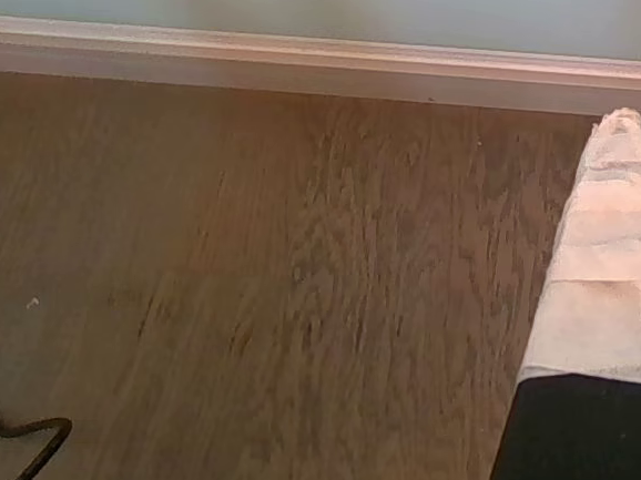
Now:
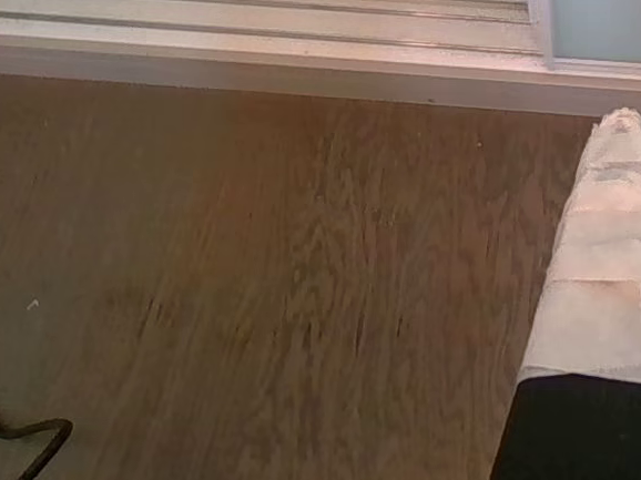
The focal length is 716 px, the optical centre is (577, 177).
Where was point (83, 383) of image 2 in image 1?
[83, 381]
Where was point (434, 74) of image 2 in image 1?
[434, 73]
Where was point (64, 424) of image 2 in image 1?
[64, 422]
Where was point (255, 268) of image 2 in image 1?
[255, 267]
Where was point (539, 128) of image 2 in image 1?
[539, 126]
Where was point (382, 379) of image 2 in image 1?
[381, 378]
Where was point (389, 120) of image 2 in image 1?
[389, 118]
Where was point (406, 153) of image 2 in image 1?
[406, 151]
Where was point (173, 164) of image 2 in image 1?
[172, 162]
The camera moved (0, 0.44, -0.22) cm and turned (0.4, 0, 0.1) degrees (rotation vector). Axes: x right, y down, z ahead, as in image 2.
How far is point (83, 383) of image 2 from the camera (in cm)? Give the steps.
Match in image 1: (83, 381)
Lens distortion: too large to triangulate
Depth by eye ≈ 70.3 cm
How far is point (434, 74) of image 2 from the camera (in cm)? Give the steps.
Match in image 1: (434, 73)
Lens distortion: small
Corrected for the turn = (434, 73) rotated by (-0.4, 0, -0.1) degrees = (434, 78)
Shift in y = 78 - 74 = 4 px, too small to triangulate
Depth by eye ≈ 80.0 cm
